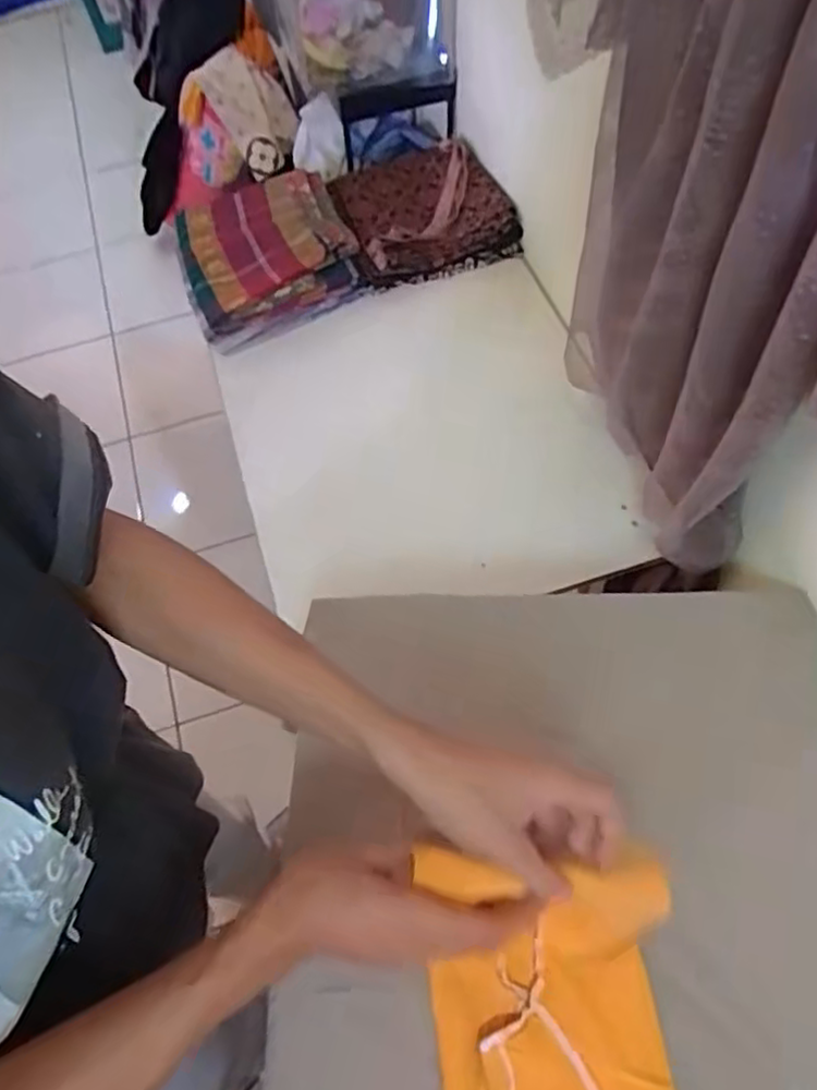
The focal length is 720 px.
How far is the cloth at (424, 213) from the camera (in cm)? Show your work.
Edges: (355, 265), (518, 212)
Physical span ≈ 27.0 cm
Span in pixels = √((518 - 355)² + (265 - 212)²) = 171 px
Distance = focal length · physical span / span in pixels = 720 · 27.0 / 171 = 113.7 cm
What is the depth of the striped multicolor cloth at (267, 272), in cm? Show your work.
Edges: (188, 299), (351, 231)
Physical span ≈ 26.8 cm
Span in pixels = √((351 - 188)² + (299 - 231)²) = 177 px
Distance = focal length · physical span / span in pixels = 720 · 26.8 / 177 = 109.0 cm
